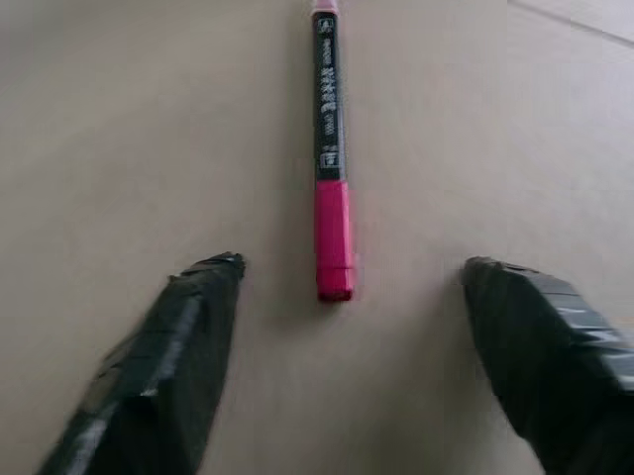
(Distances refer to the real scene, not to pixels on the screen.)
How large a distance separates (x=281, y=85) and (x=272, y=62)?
0.045 ft

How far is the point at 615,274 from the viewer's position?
10.1 cm

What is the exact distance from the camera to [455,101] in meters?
0.14

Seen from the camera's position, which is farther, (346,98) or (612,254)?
(346,98)

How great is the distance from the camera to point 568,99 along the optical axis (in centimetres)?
13.6

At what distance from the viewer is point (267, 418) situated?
0.282 ft

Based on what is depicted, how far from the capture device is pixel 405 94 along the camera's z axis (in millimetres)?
137

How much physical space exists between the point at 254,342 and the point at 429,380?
1.66 inches

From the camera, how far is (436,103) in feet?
0.44

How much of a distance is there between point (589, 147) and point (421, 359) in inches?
3.62

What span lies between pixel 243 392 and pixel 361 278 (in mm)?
40

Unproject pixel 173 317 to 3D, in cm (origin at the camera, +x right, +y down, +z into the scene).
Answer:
(-2.4, 1.4, 6.6)

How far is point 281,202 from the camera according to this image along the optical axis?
11.8 centimetres

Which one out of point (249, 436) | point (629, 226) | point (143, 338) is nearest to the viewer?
point (143, 338)

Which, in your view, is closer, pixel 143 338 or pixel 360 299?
pixel 143 338

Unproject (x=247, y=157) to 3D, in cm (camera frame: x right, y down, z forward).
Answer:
(-2.1, -2.6, 12.8)

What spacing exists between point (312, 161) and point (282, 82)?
40 mm

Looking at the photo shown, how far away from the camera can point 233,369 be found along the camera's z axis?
92 mm

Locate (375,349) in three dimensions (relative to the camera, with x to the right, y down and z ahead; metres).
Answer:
(0.015, 0.027, 0.094)

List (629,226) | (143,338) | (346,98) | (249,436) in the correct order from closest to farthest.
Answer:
(143,338) → (249,436) → (629,226) → (346,98)

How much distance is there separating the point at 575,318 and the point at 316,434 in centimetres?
5.5

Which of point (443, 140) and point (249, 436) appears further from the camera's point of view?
point (443, 140)

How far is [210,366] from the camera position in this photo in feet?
0.24
